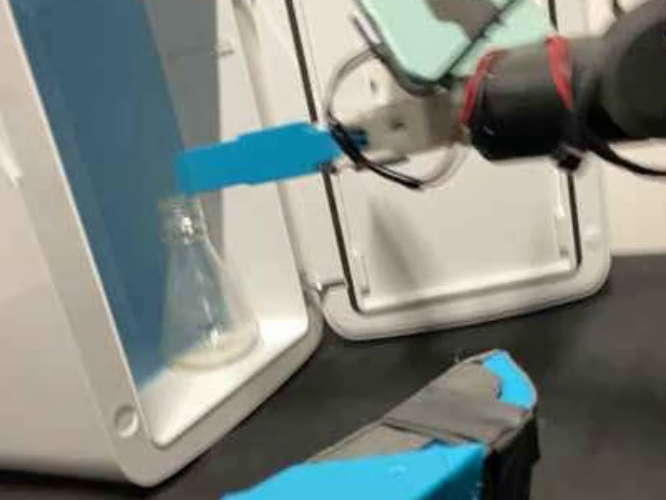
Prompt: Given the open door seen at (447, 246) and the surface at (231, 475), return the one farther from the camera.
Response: Between the open door seen at (447, 246) and the surface at (231, 475), the one lying at greater depth is the open door seen at (447, 246).

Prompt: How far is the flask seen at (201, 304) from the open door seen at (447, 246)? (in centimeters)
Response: The vector from the flask seen at (201, 304) to the open door seen at (447, 246) has a length of 22.1 centimeters.

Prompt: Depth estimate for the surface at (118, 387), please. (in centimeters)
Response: The surface at (118, 387) sits 47.2 centimeters from the camera.

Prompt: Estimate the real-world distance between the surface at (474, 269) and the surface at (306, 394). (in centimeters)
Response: Taking depth into account, the surface at (474, 269) and the surface at (306, 394) are 19.2 centimeters apart.

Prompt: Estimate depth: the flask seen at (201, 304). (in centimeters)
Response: The range from the camera to the flask seen at (201, 304) is 63.4 centimeters.

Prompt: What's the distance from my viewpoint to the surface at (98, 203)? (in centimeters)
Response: The surface at (98, 203) has a depth from the camera of 70.2 centimeters.

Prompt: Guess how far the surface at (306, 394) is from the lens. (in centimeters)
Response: The range from the camera to the surface at (306, 394) is 59.8 centimeters.

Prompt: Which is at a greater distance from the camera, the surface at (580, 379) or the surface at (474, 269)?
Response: Measured from the camera, the farther of the surface at (580, 379) and the surface at (474, 269) is the surface at (474, 269).

